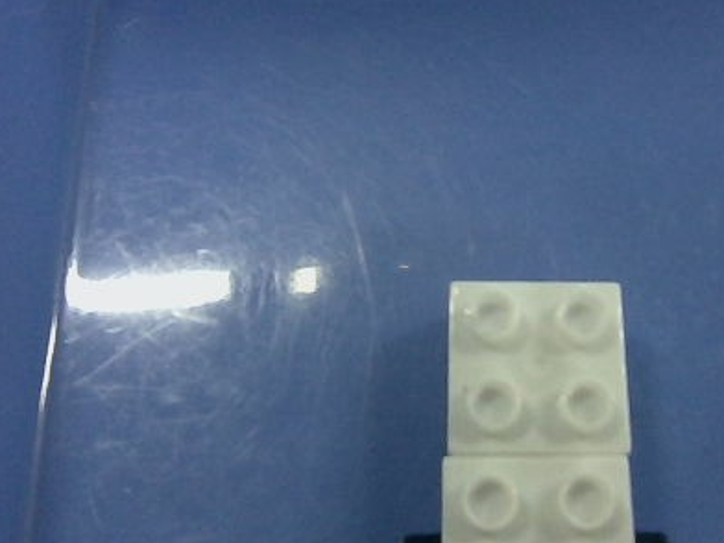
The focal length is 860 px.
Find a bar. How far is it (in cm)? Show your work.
Location: (538, 455)
Edge pixels: (442, 470), (628, 470)
Apparent span = 628 − 442 = 186 px
True span ≈ 3.2 cm
Depth = focal length × true span / apparent span = 860 × 3.2 / 186 = 14.8 cm
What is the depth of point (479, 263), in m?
0.18
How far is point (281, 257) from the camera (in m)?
0.18
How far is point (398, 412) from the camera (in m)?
0.17
